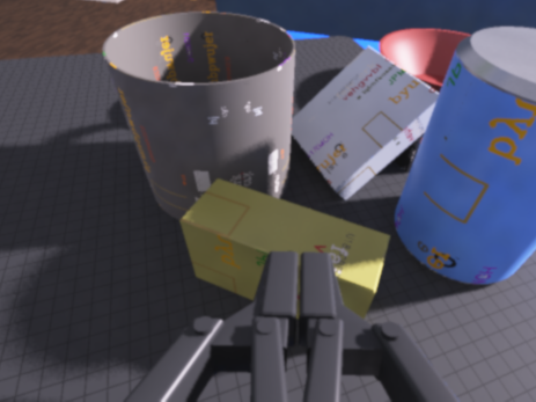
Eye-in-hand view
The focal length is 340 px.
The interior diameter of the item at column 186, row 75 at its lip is 9.0 cm.
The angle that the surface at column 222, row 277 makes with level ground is 90°.
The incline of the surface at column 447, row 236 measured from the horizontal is 90°.
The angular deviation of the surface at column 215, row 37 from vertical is 0°.
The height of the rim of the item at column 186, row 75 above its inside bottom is 8.2 cm.
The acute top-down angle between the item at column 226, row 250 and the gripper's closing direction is 21°.
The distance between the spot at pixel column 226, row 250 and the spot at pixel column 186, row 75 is 13.4 cm.
